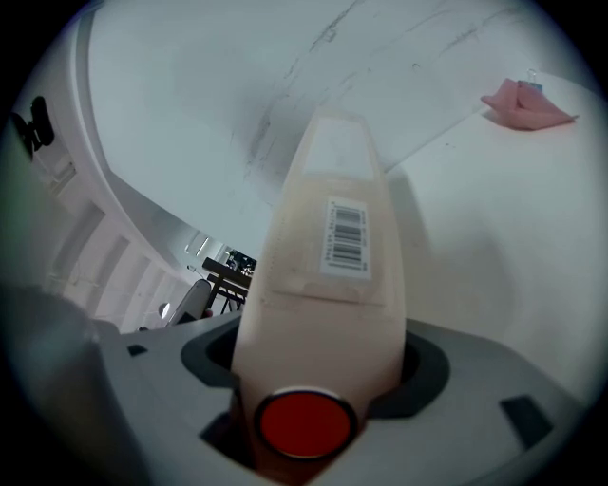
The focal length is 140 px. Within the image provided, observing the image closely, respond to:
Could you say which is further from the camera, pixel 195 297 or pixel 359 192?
pixel 195 297

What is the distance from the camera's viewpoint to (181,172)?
1.373 feet

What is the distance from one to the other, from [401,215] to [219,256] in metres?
5.160

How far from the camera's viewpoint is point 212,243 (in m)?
4.202

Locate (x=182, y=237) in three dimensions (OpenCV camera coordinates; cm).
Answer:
(-380.5, -10.2, 359.2)

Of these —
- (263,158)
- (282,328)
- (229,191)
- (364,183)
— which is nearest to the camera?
(282,328)

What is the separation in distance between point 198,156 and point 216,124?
145 mm

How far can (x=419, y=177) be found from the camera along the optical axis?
8.85 inches

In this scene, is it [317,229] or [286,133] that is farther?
[286,133]

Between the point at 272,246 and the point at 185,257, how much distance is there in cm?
508.6

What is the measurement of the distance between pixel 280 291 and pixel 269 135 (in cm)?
36.3

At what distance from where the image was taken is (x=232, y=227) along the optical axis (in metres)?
0.654

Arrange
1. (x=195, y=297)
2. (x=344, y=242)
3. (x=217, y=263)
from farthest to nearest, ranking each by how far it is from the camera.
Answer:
(x=217, y=263)
(x=195, y=297)
(x=344, y=242)

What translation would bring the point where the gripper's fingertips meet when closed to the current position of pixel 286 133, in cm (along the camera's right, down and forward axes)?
(-4.0, -30.0, 17.5)

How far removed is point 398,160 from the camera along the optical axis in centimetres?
27.3

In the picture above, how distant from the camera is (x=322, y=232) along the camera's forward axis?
82mm

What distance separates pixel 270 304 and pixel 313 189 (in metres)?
0.076

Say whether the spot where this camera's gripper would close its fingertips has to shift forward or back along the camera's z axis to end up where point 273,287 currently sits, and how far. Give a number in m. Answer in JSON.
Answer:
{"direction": "back", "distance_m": 0.039}

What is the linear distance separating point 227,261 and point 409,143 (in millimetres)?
5786

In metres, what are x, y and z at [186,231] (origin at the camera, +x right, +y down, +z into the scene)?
(-3.730, -0.309, 3.678)

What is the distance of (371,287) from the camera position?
70 mm

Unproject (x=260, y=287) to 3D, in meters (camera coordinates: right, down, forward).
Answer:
(-0.023, 0.023, 0.067)

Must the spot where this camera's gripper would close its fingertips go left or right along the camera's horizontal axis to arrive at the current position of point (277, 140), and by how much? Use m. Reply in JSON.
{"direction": "left", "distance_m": 0.063}

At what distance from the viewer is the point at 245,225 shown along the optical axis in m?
0.616

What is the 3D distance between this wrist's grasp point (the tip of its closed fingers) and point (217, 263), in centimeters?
209.5

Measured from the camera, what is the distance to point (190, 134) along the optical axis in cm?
29.5

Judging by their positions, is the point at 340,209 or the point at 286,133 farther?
the point at 286,133
